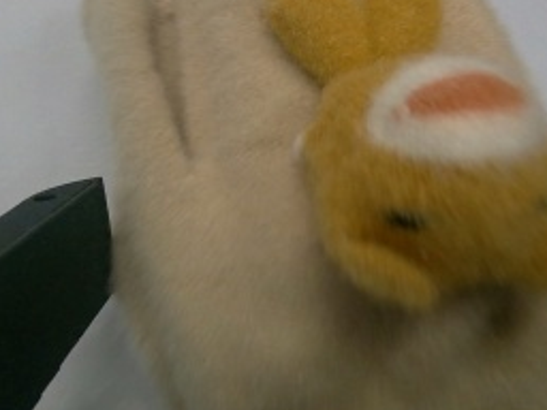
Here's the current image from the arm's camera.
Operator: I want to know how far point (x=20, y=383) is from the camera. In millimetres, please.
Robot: 65 mm
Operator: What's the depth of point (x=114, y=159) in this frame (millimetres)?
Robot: 114 mm
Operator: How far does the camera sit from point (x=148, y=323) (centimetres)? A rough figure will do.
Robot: 9 cm
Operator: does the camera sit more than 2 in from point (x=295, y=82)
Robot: yes
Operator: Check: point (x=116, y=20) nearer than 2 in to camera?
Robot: no
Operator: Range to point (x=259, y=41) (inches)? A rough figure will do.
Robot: 4 in
